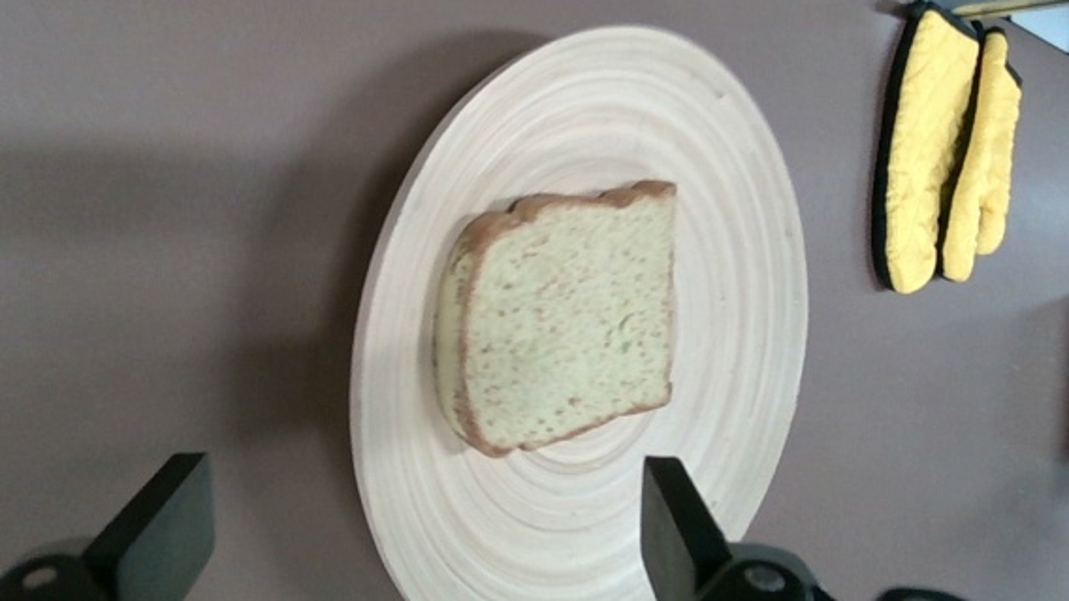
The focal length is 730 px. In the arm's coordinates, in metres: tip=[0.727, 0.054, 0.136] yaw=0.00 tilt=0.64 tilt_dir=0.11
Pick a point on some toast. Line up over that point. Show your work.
Toast: at (565, 313)
Where the gripper would land: (231, 386)
Gap right in the picture ≈ 0.137 m
Gap up in the picture ≈ 0.018 m
Picture right, in the arm's axes = (cos(yaw), sin(yaw)) = (cos(0.00), sin(0.00)) = (1.000, 0.000)
Picture up, in the arm's axes = (-sin(yaw), cos(yaw)) = (0.000, 1.000)
Move = gap right × picture right + gap up × picture up = 0.137 × (1.000, 0.000) + 0.018 × (0.000, 1.000) = (0.137, 0.018) m
Goal = tip + move = (0.727, 0.054) + (0.137, 0.018) = (0.864, 0.072) m
Length of the move = √(0.137² + 0.018²) = 0.138 m
Lined up to begin with (within 0.02 m)? 0.138 ≥ 0.02, so no
